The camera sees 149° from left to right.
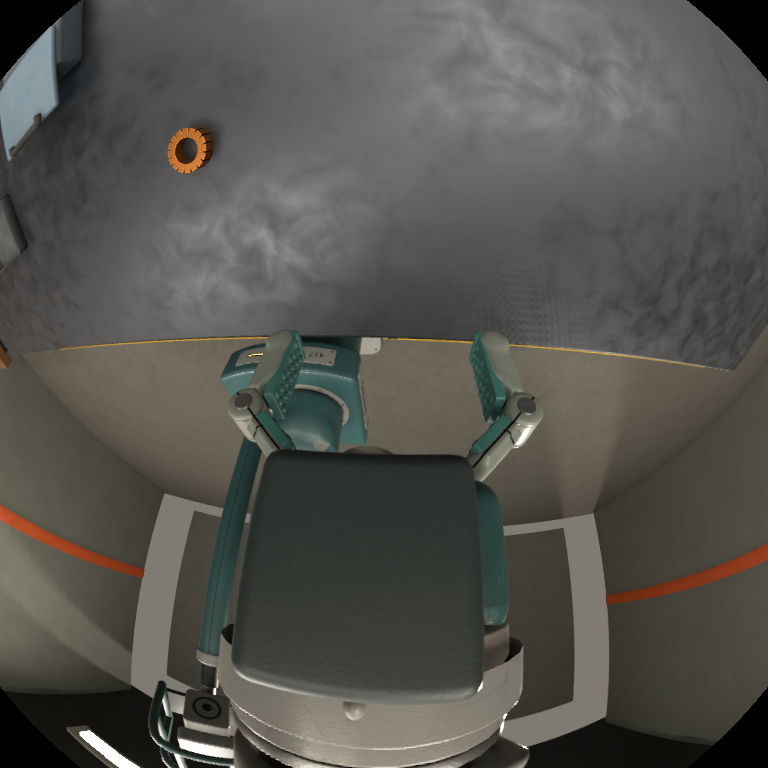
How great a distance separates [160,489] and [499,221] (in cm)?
705.5

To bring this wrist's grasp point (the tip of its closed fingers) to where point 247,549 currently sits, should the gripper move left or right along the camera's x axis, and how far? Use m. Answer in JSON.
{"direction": "left", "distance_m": 0.019}

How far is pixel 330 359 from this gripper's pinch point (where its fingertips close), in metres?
0.43

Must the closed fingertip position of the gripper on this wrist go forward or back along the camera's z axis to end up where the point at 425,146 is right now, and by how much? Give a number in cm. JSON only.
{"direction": "forward", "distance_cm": 10.7}

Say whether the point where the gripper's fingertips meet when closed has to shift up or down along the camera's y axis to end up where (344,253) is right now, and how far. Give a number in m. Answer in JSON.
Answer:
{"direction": "up", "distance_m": 0.139}

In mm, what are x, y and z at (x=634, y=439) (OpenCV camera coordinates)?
(2726, 604, 2355)

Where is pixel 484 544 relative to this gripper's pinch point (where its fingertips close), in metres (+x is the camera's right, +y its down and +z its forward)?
(0.019, 0.049, -0.069)

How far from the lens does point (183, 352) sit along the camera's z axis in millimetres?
1663

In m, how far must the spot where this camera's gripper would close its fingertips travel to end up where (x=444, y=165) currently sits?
0.25

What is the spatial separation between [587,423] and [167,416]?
12.748ft

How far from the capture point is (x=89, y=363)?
1.78 metres

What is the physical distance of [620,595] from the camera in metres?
3.06

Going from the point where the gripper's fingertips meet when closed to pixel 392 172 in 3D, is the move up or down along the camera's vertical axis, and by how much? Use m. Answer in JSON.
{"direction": "up", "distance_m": 0.201}

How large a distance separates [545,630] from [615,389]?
6.06m

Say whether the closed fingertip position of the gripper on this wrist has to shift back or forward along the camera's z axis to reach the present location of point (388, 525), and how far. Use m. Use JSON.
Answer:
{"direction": "back", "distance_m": 0.085}

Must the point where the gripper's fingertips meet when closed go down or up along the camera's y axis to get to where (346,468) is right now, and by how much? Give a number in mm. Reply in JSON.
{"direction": "down", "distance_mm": 29}

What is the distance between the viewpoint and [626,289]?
12.52 inches

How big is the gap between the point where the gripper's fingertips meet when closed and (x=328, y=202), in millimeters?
249

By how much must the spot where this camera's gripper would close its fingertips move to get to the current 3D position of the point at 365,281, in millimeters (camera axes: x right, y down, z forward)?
(-24, -112, 238)

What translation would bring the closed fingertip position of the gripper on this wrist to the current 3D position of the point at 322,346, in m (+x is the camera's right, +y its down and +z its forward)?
(-0.119, -0.055, 0.434)
